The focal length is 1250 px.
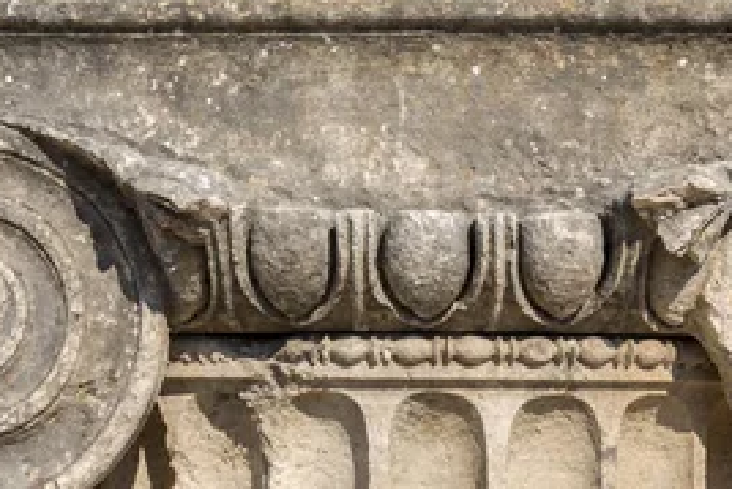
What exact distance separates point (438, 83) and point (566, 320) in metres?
0.36

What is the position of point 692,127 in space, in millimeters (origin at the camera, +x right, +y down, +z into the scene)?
(432, -156, 1627)

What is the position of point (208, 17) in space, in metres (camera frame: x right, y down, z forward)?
(-0.21, -0.30, 1.69)

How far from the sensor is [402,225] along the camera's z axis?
63.8 inches

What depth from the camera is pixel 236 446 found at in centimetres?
185

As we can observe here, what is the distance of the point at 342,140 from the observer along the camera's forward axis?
169 centimetres

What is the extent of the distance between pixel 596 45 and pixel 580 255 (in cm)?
28

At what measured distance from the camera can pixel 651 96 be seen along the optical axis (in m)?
1.64

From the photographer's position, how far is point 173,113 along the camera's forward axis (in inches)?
67.7

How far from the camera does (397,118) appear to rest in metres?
1.69

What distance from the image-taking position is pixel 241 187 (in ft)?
5.54

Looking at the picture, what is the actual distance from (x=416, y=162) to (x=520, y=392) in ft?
1.15

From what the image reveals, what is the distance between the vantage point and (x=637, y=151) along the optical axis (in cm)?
164

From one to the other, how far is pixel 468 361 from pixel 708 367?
0.34 metres

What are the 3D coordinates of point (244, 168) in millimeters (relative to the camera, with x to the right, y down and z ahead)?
(-162, -102, 1703)

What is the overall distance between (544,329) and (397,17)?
464mm

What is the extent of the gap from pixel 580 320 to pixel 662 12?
421mm

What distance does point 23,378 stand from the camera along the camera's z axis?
1.73 meters
